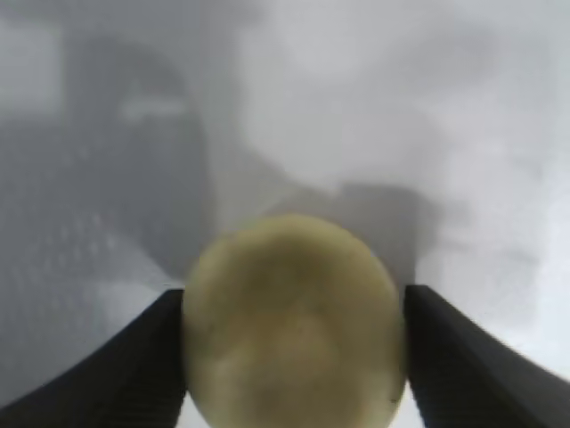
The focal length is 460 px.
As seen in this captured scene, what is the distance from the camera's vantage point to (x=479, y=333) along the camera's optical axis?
3.64 inches

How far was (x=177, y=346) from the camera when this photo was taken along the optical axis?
0.107 m

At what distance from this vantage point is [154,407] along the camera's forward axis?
9.3cm

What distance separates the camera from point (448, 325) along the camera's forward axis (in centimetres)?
9.5

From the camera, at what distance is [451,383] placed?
0.090 m

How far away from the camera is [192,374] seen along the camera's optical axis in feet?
0.358

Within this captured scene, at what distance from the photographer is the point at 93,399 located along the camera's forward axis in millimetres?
72

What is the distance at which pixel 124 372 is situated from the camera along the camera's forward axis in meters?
0.080

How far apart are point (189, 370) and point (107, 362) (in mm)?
29

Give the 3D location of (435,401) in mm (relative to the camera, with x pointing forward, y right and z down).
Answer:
(99, 32, 42)

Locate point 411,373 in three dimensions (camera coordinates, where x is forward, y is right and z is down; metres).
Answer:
(0.113, 0.030, 0.042)

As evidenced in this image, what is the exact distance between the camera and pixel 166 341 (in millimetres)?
99

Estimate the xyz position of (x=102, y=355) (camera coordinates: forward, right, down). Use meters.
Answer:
(0.086, -0.035, 0.028)
